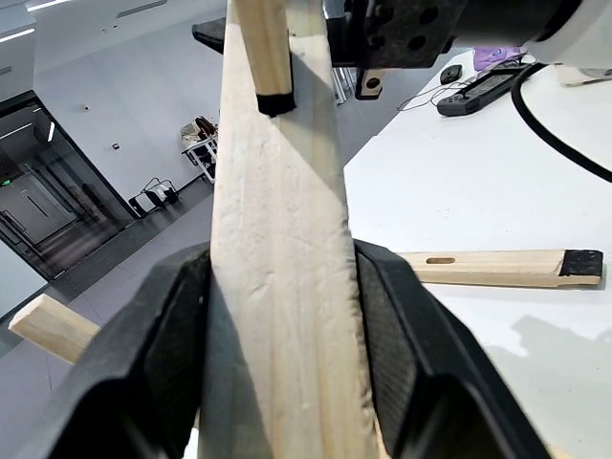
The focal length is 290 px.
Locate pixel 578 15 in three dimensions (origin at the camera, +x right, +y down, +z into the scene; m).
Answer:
(0.134, -0.110, 0.136)

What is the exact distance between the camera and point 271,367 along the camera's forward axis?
0.069m

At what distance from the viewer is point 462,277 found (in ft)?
1.011

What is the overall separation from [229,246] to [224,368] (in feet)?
0.102

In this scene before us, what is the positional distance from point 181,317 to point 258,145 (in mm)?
57

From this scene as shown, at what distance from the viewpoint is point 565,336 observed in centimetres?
23.5

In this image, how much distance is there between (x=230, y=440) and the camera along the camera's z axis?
0.064 m

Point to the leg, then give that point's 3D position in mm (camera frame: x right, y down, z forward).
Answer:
(277,240), at (-7, -1, 80)

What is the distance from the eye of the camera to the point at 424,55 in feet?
0.457

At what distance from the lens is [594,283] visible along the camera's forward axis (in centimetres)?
24.7

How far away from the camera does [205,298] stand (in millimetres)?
73

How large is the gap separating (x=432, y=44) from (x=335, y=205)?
4.31 inches

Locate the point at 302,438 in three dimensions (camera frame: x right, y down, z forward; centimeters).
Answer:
(0.0, 4.3, 6.4)

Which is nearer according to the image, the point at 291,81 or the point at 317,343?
the point at 317,343

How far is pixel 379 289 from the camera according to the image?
66 millimetres

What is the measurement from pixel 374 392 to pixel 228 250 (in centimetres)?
5.1

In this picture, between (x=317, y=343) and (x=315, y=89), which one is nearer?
(x=317, y=343)
